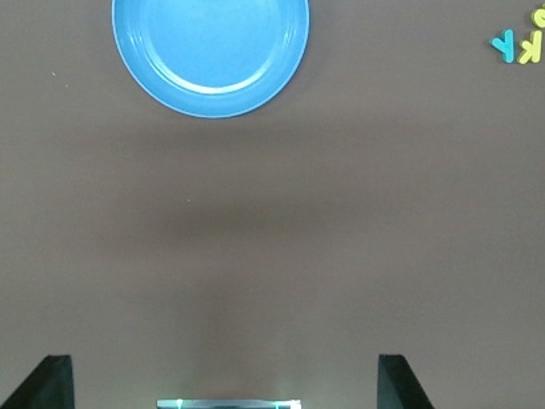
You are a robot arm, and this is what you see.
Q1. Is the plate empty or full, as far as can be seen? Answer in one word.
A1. empty

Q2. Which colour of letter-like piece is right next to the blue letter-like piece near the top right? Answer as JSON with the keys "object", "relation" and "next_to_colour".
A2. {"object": "blue letter-like piece", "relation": "next to", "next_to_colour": "yellow"}

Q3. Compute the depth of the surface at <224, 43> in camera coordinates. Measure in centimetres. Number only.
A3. 53

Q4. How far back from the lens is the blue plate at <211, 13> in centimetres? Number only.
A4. 52

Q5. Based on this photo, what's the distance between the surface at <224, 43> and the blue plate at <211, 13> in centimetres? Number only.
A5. 3

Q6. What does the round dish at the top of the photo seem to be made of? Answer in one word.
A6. plastic

